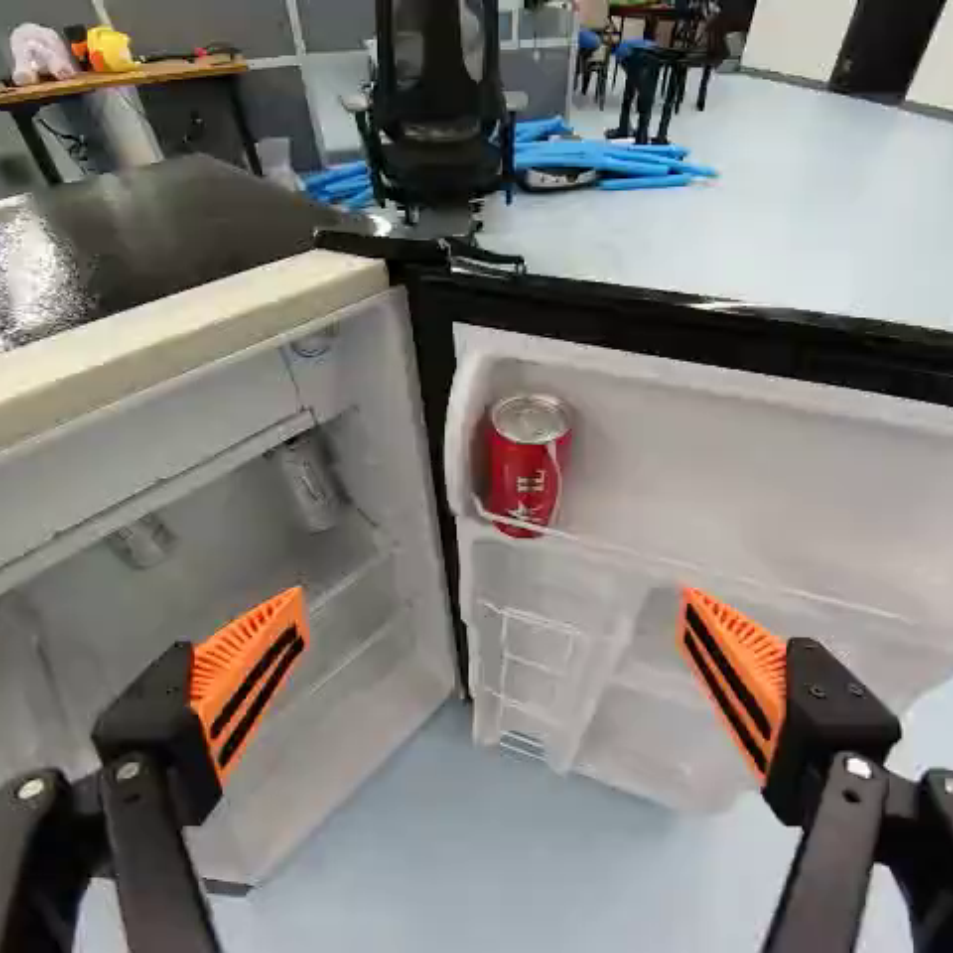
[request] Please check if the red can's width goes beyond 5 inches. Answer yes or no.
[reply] no
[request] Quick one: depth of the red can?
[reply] 12.2 inches
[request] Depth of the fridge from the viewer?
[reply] 10.1 inches
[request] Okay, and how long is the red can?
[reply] 4.2 inches
